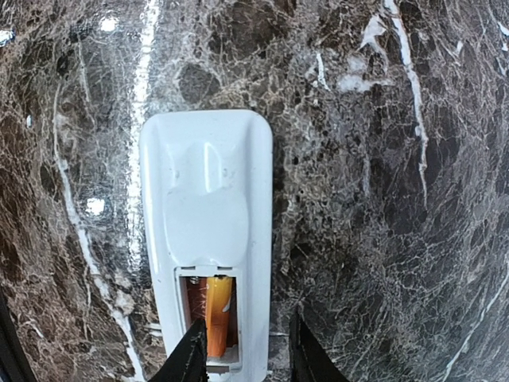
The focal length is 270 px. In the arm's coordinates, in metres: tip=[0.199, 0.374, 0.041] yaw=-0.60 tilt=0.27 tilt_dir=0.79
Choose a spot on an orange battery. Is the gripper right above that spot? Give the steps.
Orange battery: at (218, 302)
Where the gripper would land: (247, 317)
Offset right in the picture ~ -0.011 m
Offset up in the picture ~ 0.008 m
Picture right, in the arm's axes = (cos(yaw), sin(yaw)) = (cos(-0.60), sin(-0.60)) = (0.825, -0.565)
Picture up, in the arm's axes = (-sin(yaw), cos(yaw)) = (0.565, 0.825)
Move = offset right * picture right + offset up * picture up = -0.011 * (0.825, -0.565) + 0.008 * (0.565, 0.825) = (-0.005, 0.013) m
New position = tip + move = (0.199, 0.374) + (-0.005, 0.013) = (0.194, 0.387) m
Length of the move = sqrt((-0.005)**2 + 0.013**2) = 0.014 m
Lined up (within 0.02 m)? 0.014 < 0.02, so yes
